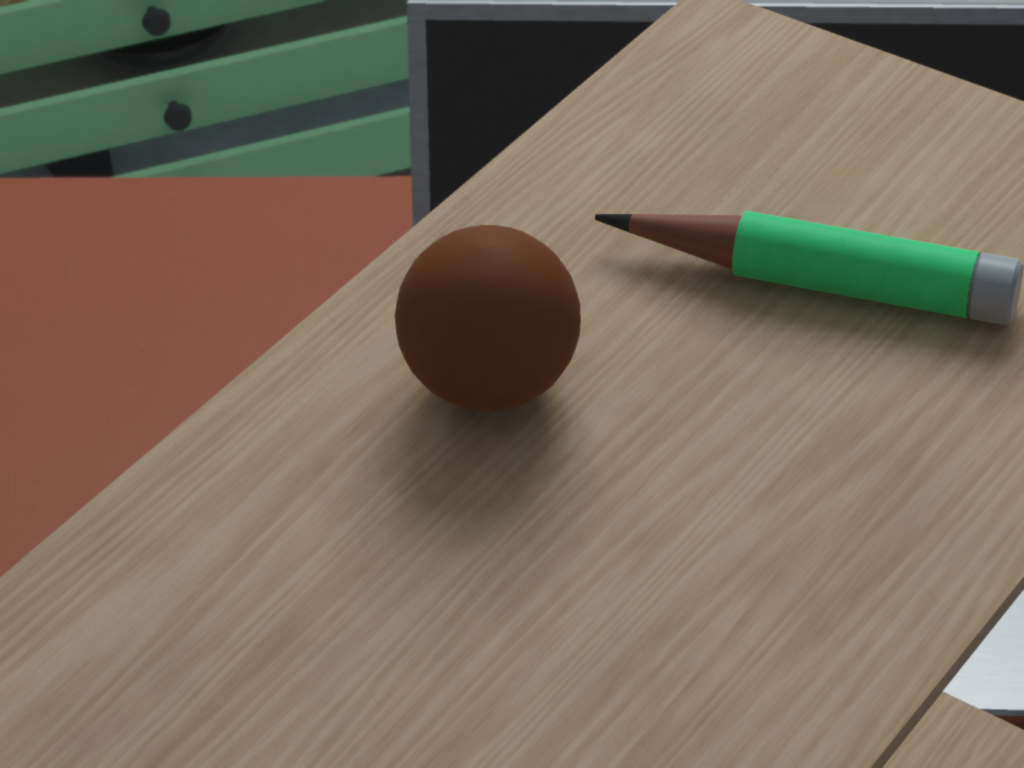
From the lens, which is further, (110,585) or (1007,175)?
(1007,175)

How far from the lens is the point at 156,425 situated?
132.6 cm

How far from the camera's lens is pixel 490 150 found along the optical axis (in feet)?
4.196

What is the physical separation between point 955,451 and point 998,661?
0.596 meters

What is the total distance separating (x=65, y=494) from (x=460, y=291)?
29.22 inches

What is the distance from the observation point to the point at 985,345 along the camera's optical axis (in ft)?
2.038

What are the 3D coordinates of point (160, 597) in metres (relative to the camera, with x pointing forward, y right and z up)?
(0.571, -0.077, -0.046)

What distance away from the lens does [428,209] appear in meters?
1.293

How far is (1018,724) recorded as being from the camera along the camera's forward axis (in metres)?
1.151

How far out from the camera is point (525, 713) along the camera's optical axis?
542 mm

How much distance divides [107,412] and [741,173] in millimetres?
715

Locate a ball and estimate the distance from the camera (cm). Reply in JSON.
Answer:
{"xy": [487, 318], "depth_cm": 58.2}

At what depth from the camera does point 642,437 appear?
0.603 metres

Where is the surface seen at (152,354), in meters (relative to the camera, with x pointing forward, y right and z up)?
(1.368, -0.187, 0.015)

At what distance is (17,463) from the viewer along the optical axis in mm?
1310

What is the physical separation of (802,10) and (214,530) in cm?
71.8

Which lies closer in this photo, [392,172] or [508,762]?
[508,762]

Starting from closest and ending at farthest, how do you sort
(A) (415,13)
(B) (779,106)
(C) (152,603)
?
(C) (152,603) → (B) (779,106) → (A) (415,13)
